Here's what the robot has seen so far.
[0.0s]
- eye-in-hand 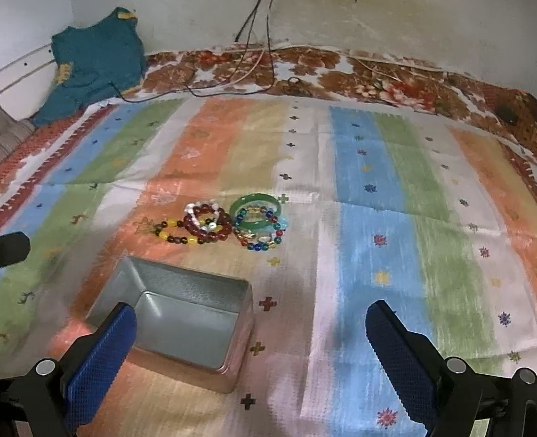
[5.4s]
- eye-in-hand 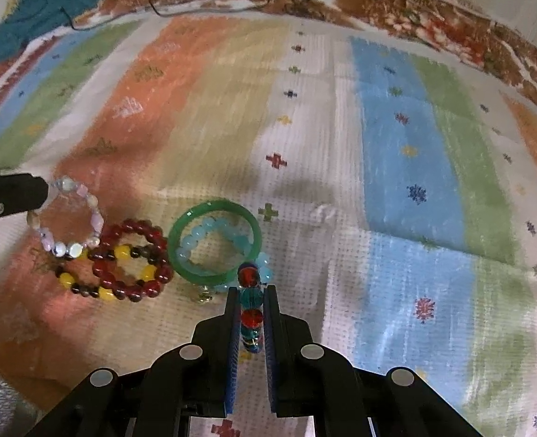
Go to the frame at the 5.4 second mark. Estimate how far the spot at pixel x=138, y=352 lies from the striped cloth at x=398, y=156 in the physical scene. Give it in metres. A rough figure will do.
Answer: About 0.30 metres.
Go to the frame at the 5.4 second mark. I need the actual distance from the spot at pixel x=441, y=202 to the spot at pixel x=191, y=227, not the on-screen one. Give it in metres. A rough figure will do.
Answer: Roughly 0.24 metres.
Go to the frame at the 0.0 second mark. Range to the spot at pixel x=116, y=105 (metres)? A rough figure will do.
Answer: I'd estimate 0.74 metres.
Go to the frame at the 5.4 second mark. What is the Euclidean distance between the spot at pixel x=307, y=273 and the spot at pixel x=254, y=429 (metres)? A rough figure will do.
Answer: Estimated: 0.12 metres.
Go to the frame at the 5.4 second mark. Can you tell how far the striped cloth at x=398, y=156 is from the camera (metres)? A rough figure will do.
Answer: Close to 0.28 metres.
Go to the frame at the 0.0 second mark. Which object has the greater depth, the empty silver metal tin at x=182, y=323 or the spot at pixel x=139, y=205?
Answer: the spot at pixel x=139, y=205
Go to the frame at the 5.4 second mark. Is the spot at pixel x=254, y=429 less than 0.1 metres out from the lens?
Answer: No
